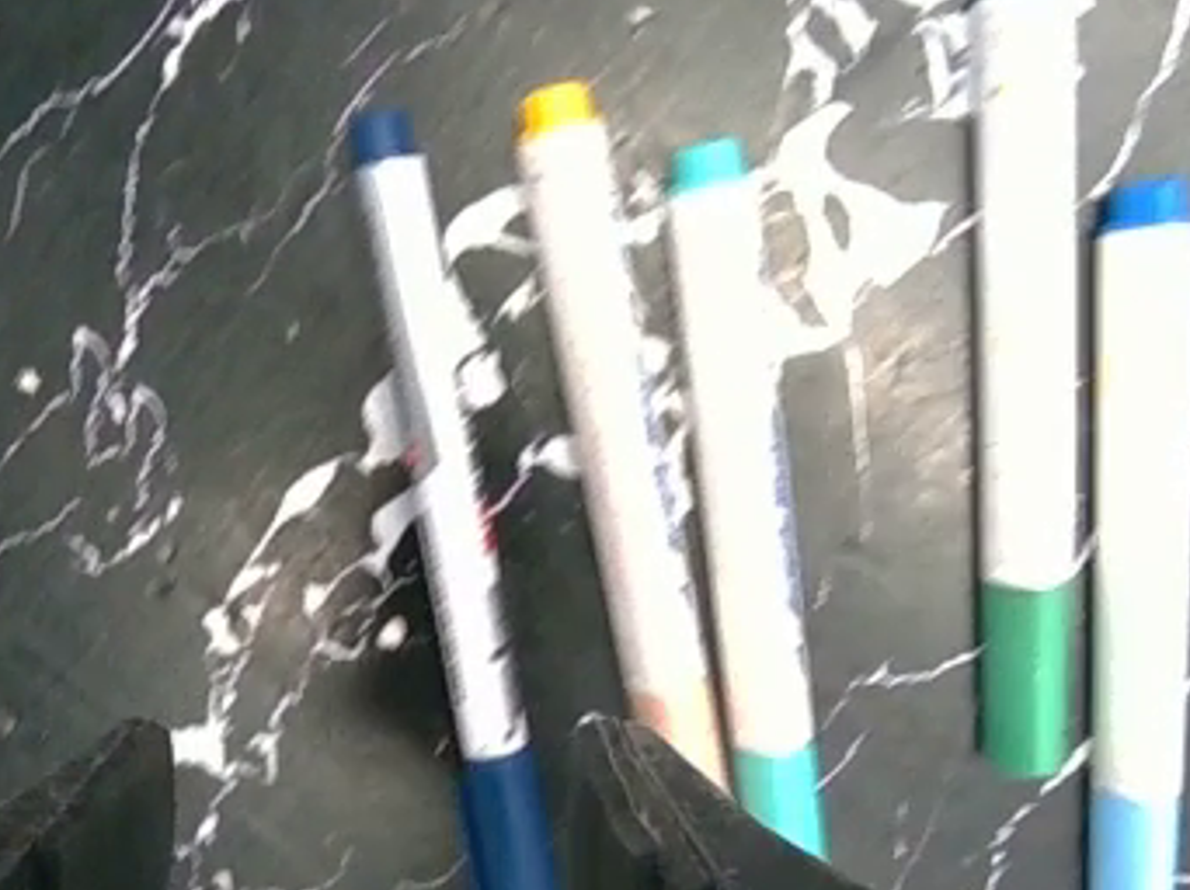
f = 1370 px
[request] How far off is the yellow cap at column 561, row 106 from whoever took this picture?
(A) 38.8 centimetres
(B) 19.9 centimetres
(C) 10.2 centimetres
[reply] B
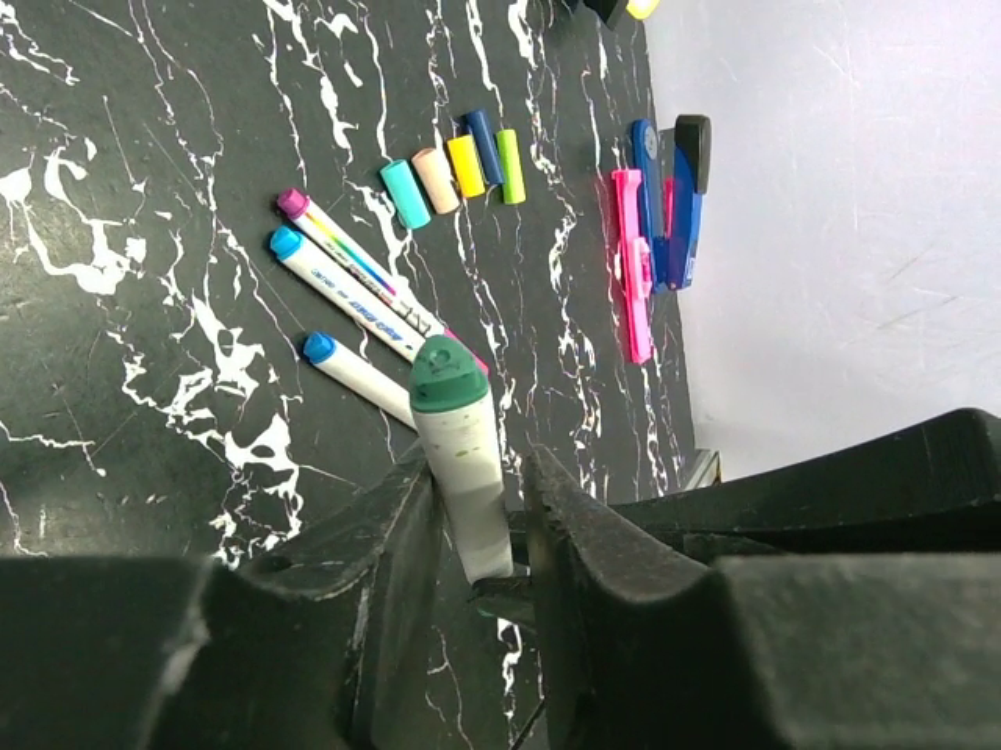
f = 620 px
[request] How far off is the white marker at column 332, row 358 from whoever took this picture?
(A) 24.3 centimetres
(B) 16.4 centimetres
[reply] A
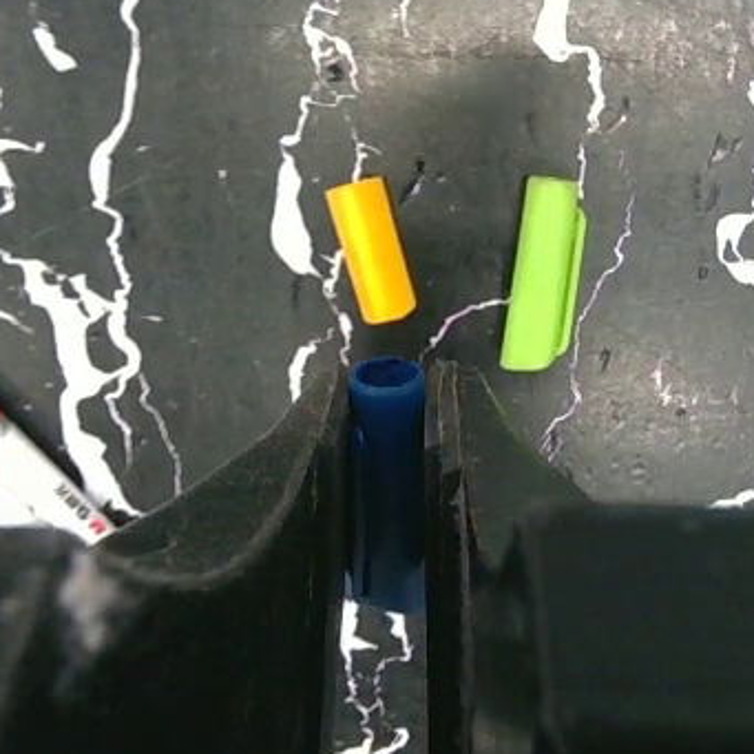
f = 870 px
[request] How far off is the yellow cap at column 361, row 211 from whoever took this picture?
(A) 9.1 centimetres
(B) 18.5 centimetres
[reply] B
